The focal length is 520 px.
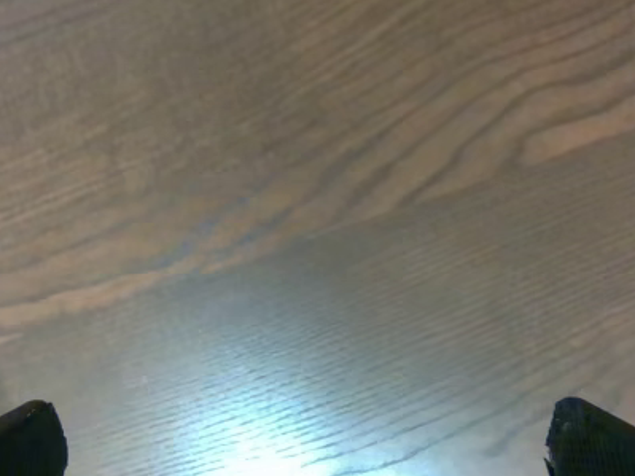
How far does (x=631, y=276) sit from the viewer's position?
335 mm

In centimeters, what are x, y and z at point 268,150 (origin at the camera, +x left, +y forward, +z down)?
(3.3, 34.4, -5.8)

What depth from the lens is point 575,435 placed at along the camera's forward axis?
8.7 centimetres

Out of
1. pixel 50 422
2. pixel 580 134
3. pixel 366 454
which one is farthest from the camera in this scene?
pixel 366 454

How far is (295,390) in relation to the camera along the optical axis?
353 mm

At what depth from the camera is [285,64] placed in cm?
33.9

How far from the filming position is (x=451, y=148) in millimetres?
336

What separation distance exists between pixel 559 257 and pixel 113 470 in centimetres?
34.4

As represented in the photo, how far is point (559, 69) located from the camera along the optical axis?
330 mm

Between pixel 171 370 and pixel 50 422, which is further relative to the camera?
pixel 171 370

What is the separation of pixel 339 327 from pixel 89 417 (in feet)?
0.637

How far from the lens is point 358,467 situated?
1.161 ft

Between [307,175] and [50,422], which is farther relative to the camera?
[307,175]

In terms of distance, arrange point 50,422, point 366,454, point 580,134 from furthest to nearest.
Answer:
point 366,454 → point 580,134 → point 50,422

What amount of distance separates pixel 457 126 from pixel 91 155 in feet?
0.807

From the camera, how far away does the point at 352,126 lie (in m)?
0.339

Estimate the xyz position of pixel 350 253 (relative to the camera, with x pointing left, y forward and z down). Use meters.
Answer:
(-0.022, 0.345, 0.011)

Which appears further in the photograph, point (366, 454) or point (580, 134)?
point (366, 454)

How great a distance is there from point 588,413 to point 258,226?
27.8 centimetres

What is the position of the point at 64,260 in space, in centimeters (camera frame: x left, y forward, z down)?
(17.9, 35.7, 1.6)

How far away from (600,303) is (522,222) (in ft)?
0.239

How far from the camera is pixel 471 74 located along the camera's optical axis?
33.3 centimetres

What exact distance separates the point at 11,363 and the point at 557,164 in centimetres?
40.2
